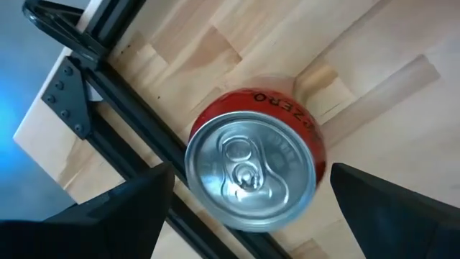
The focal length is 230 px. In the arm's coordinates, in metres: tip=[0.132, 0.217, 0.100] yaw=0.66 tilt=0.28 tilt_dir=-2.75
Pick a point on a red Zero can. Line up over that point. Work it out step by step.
Red Zero can: at (251, 173)
Spot straight below the gripper: (253, 172)
Offset right in the picture ≈ 0.002 m
Offset up in the picture ≈ 0.010 m
Picture right, in the arm's axes = (cos(yaw), sin(yaw)) = (cos(0.66), sin(0.66)) = (0.790, 0.613)
Picture up, in the arm's axes = (-sin(yaw), cos(yaw)) = (-0.613, 0.790)
Move = offset right × picture right + offset up × picture up = 0.002 × (0.790, 0.613) + 0.010 × (-0.613, 0.790) = (-0.005, 0.009) m
New position = tip + move = (0.132, 0.217) + (-0.005, 0.009) = (0.127, 0.226) m
Length of the move = √((-0.005)² + 0.009²) = 0.010 m
Lined up already (within 0.02 m)? 0.010 < 0.02, so yes
